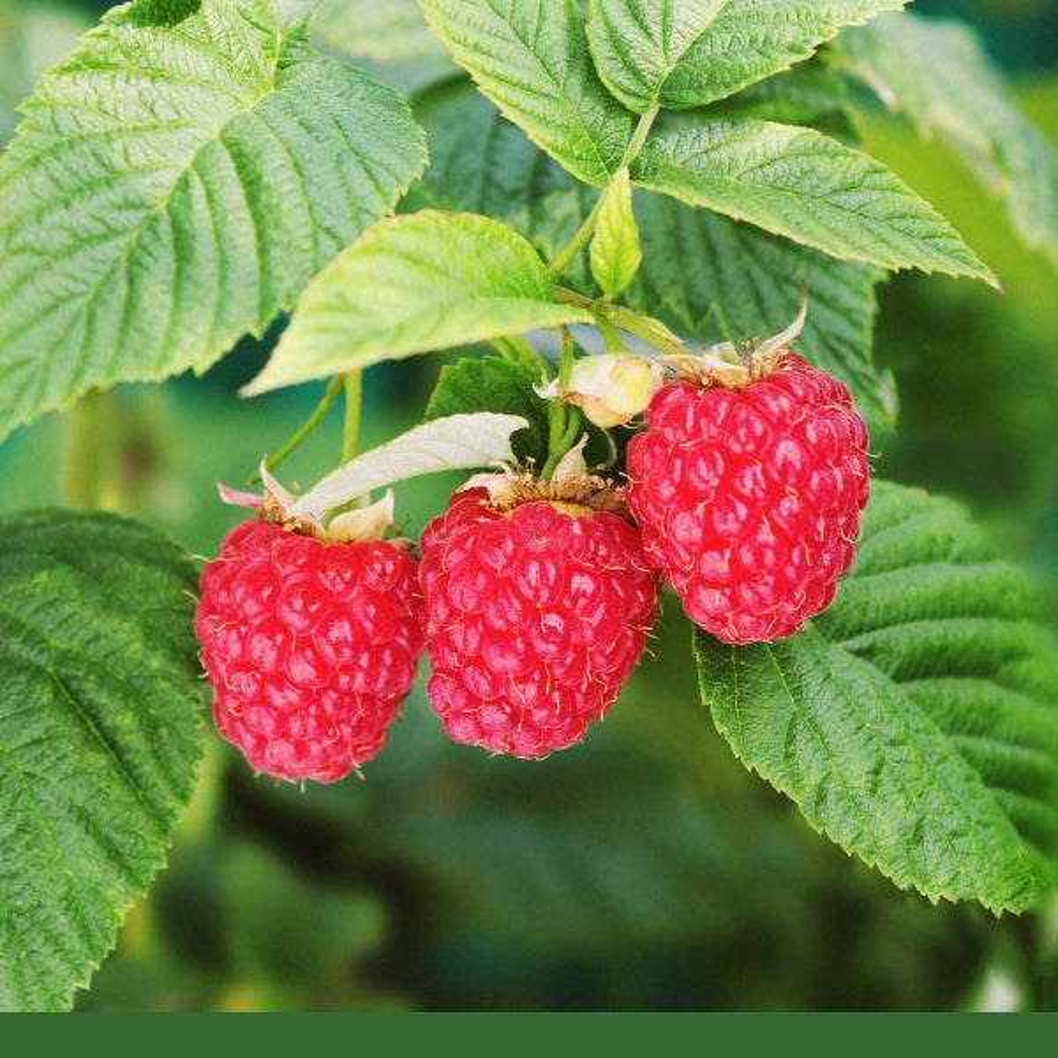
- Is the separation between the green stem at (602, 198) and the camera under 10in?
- Yes
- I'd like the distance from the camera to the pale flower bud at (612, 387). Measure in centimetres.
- Close to 16.8cm.
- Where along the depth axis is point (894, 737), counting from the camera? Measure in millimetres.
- Looks like 189mm.
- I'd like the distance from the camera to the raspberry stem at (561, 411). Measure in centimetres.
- Depth: 17.7cm.
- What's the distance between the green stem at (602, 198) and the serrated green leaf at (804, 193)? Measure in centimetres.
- About 1.7cm, straight-line.
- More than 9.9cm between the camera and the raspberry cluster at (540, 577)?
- Yes
